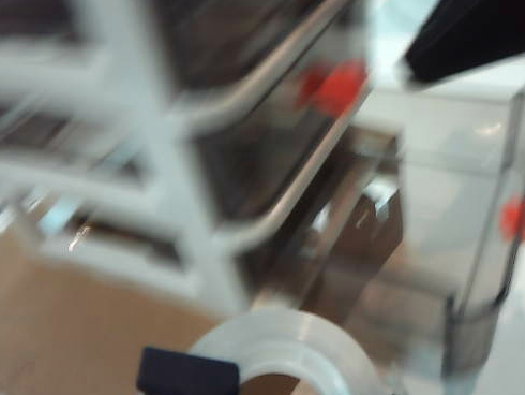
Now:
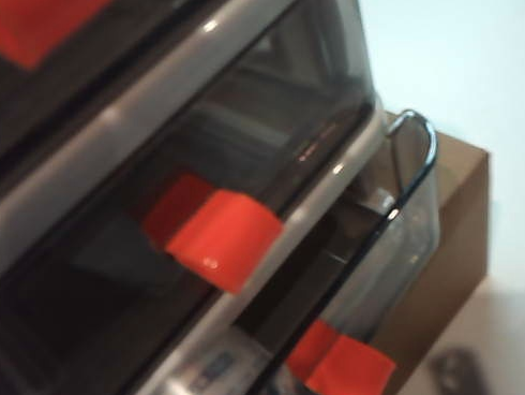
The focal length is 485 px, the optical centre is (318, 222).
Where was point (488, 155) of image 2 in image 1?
[404, 131]
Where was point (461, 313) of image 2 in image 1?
[393, 255]
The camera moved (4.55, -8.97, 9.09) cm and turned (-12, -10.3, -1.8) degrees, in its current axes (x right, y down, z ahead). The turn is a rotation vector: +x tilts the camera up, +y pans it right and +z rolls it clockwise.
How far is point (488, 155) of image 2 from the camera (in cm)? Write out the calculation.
Match in image 1: (404, 131)
Lens distortion: small
Corrected for the turn = (404, 131) rotated by (12, 10.3, 1.8) degrees = (512, 16)
Disparity in y = 16 - 155 = -139 px
Pixels from centre = 16 - 222 = -206 px
Depth = (focal length × move down - pixels from centre × move ahead) / disparity = (485 × (-8.97) - (-206) × 9.09) / (-139) = (-4350.45 - (-1872.54)) / (-139) = -2477.91 / (-139) = 17.8 cm
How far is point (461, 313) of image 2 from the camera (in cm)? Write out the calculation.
Match in image 1: (393, 255)
Lens distortion: small
Corrected for the turn = (393, 255) rotated by (12, 10.3, 1.8) degrees = (488, 156)
Disparity in y = 156 - 313 = -157 px
Pixels from centre = 156 - 222 = -66 px
Depth = (focal length × move down - pixels from centre × move ahead) / disparity = (485 × (-8.97) - (-66) × 9.09) / (-157) = (-4350.45 - (-599.94)) / (-157) = -3750.51 / (-157) = 23.9 cm
